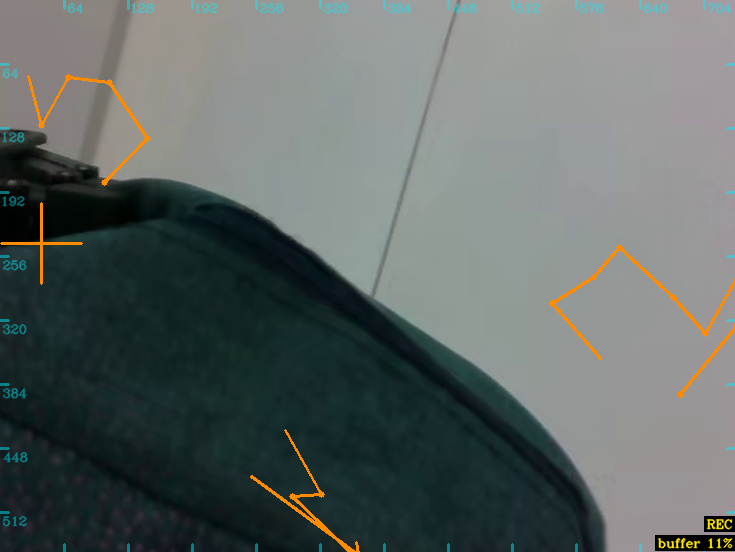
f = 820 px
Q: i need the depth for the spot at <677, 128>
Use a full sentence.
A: The camera sees the spot at <677, 128> at a depth of 40.1 centimeters.
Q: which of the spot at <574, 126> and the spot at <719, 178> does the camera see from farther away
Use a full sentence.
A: For the spot at <574, 126> versus the spot at <719, 178>, the deeper object is the spot at <574, 126>.
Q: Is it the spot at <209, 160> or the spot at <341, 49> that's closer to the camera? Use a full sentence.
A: For the spot at <209, 160> versus the spot at <341, 49>, closer to the camera is the spot at <341, 49>.
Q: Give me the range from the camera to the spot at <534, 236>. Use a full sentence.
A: The spot at <534, 236> sits 46.3 centimeters from the camera.
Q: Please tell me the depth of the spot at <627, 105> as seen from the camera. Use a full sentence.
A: The range from the camera to the spot at <627, 105> is 42.5 centimeters.
